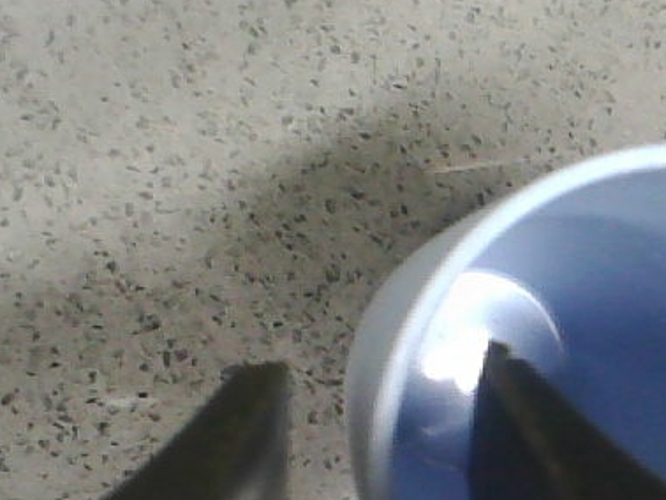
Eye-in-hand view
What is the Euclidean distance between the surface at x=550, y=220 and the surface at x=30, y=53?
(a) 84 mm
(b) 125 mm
(b)
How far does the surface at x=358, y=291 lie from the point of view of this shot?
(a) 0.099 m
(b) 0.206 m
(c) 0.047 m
(b)
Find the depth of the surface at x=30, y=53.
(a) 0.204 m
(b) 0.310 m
(a)
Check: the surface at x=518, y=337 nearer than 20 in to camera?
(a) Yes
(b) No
(a)
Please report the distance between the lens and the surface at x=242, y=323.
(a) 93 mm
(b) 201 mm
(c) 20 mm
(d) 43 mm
(b)
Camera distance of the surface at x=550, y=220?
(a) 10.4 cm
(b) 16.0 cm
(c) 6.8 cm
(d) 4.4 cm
(b)
